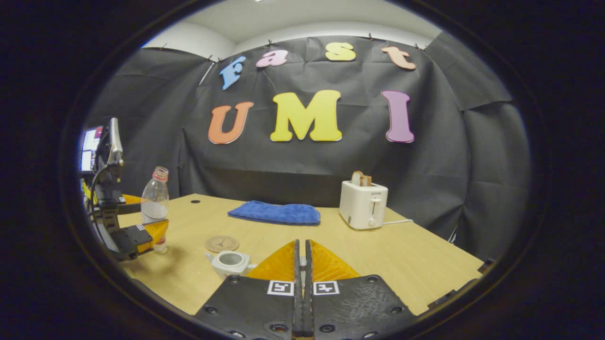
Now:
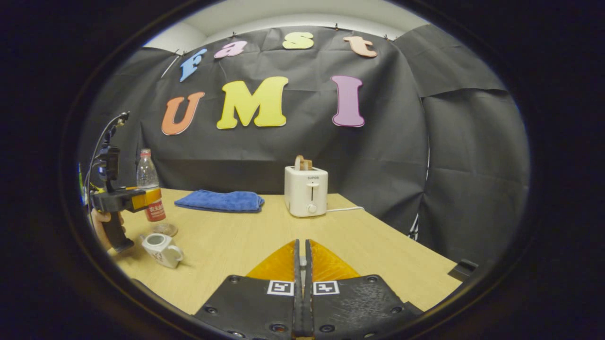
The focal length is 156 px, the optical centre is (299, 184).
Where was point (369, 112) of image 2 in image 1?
[417, 127]
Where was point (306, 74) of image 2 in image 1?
[356, 89]
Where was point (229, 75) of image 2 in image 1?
[278, 86]
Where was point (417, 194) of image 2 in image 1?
[458, 207]
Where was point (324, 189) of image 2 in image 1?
[384, 203]
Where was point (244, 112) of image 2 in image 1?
[299, 125]
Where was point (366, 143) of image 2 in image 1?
[414, 158]
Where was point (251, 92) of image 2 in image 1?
[304, 105]
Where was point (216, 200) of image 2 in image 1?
[274, 212]
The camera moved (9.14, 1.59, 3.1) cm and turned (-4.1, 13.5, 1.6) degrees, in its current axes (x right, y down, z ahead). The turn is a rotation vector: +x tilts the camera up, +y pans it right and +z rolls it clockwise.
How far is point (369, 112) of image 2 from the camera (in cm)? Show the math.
Same point in image 1: (417, 127)
Lens distortion: too large to triangulate
Depth ~ 60.3 cm
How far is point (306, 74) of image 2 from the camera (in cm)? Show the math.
Same point in image 1: (356, 89)
Lens distortion: too large to triangulate
Depth ~ 60.1 cm
